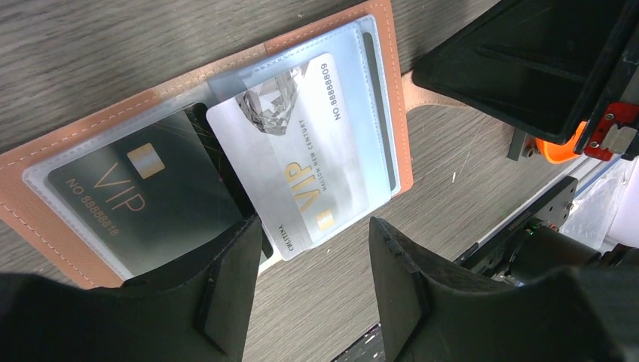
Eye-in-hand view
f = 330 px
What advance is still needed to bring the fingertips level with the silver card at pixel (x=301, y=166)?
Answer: Approx. 0.7 inches.
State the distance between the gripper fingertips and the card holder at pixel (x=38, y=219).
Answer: Approx. 3.9 inches.
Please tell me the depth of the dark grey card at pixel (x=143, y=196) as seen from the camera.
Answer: Approx. 4.6 inches.
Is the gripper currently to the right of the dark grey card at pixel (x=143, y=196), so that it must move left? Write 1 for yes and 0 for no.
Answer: 1
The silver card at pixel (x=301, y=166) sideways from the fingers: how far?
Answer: Left by 0.2 inches.
